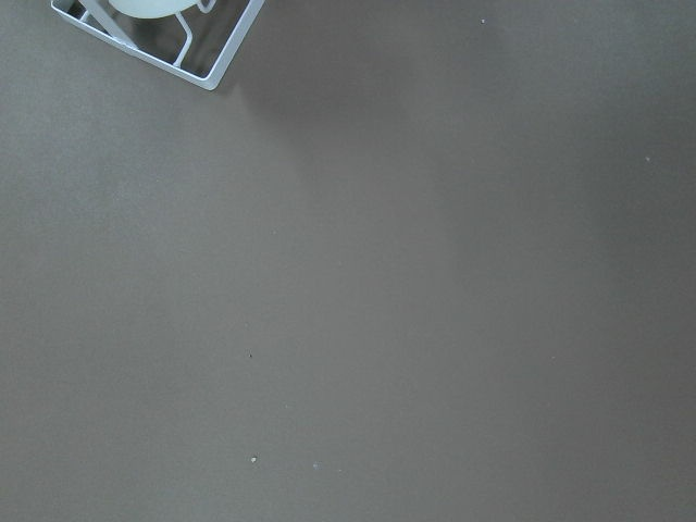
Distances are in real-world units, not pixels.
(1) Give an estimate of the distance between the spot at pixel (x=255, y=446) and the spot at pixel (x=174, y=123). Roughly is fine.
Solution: Approximately 9 inches.
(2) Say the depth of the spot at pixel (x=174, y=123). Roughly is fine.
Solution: It's roughly 14 inches from the lens.
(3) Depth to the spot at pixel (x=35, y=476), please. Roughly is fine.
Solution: Approximately 13 inches.
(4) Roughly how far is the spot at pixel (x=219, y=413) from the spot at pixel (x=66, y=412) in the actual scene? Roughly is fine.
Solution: Approximately 4 inches.
